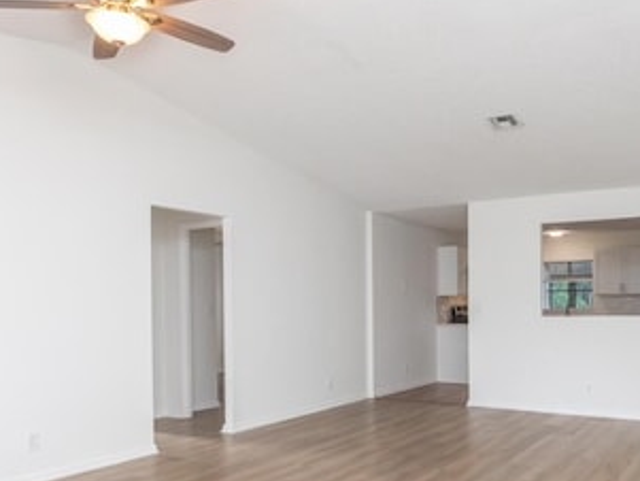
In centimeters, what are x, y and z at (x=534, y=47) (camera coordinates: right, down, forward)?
(140, -123, 412)

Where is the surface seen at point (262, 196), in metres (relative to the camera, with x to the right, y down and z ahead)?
(-0.55, -0.41, 6.63)

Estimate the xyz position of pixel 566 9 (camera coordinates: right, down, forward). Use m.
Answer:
(1.43, -1.32, 3.68)

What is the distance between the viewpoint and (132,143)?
5429 mm

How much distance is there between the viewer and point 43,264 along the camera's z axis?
15.6ft

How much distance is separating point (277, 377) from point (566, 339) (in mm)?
3196

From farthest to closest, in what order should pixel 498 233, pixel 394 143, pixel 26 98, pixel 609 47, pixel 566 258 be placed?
pixel 566 258
pixel 498 233
pixel 394 143
pixel 26 98
pixel 609 47

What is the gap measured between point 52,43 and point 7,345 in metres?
2.15

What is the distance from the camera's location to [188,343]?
7.10 metres

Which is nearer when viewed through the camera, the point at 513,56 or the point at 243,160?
the point at 513,56

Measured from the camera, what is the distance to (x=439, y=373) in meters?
9.55

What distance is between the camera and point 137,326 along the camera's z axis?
5322mm

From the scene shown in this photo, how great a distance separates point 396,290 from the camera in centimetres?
868

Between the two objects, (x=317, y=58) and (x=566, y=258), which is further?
(x=566, y=258)

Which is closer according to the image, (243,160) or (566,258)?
(243,160)

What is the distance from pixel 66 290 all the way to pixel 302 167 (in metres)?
2.94

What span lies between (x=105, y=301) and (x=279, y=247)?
2142mm

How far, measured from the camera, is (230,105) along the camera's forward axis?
567 cm

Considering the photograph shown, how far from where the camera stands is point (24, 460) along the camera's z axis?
4.48m

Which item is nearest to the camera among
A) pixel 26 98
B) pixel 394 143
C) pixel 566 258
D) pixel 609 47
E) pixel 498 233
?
pixel 609 47

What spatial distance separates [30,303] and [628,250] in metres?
7.48

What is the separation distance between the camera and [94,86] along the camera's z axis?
519cm

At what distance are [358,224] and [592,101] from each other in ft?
12.6
